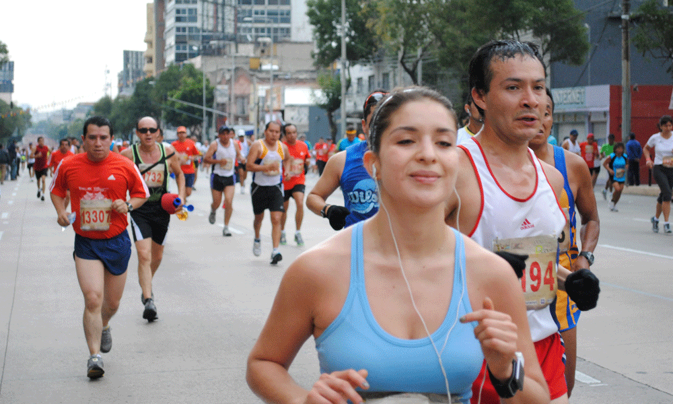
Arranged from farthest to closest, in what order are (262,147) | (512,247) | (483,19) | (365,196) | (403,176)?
1. (483,19)
2. (262,147)
3. (365,196)
4. (512,247)
5. (403,176)

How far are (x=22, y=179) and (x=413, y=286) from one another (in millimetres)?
46887

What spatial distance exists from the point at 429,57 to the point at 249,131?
919 inches

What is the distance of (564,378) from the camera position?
3256 millimetres

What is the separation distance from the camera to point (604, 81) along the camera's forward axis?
3566 centimetres

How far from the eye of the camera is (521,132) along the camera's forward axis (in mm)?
3193

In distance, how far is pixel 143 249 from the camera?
7.99m

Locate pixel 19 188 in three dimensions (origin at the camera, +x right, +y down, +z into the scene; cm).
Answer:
(-1295, -56, 3500)

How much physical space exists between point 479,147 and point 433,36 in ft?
129

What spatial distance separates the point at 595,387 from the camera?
5.48m

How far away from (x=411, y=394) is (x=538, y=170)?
57.5 inches

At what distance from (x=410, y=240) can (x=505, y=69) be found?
130 centimetres

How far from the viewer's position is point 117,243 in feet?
20.9

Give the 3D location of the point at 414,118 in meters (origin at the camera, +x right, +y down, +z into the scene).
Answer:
(0.19, -0.21, 2.10)

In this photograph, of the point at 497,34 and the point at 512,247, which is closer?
the point at 512,247

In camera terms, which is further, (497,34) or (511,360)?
(497,34)

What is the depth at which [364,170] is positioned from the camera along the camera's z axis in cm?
634

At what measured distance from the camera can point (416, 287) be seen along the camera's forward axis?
6.89 ft

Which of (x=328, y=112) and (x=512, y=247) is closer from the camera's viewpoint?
(x=512, y=247)

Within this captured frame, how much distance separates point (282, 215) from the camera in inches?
496

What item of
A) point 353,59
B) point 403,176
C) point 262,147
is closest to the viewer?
point 403,176

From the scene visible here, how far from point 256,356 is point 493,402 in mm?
903

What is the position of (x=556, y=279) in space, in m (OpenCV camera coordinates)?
(0.84, 0.29, 3.25)
